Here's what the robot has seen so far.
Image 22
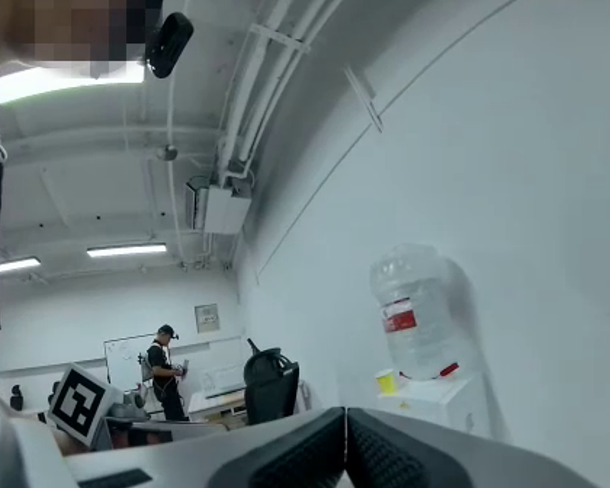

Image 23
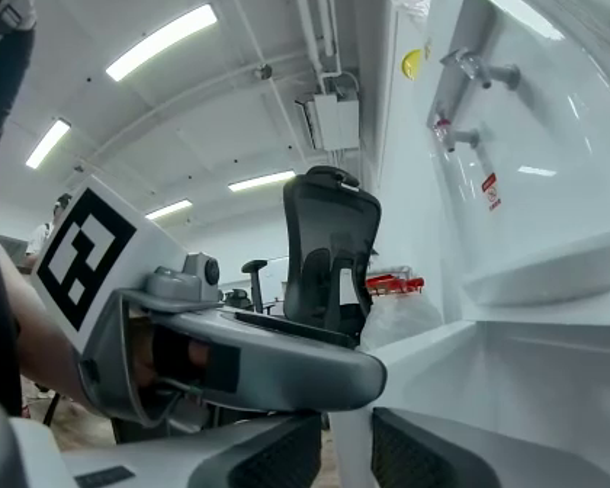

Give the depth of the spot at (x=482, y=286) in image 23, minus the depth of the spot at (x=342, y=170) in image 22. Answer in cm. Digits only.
-121.9
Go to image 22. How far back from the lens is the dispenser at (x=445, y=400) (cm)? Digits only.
41.5
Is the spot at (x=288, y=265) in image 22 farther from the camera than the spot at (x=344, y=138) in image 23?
no
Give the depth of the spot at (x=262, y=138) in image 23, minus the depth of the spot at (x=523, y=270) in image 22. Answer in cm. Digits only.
324.8
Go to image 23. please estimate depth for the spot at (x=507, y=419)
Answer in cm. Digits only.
16.4
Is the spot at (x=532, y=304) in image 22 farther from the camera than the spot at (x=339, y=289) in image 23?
no
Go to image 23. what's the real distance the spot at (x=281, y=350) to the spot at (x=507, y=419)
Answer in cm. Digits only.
37.0
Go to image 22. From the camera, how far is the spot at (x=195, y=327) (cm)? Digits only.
394.7
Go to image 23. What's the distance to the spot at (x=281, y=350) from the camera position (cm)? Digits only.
8.0
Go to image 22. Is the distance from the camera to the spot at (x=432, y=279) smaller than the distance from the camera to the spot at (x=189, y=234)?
yes
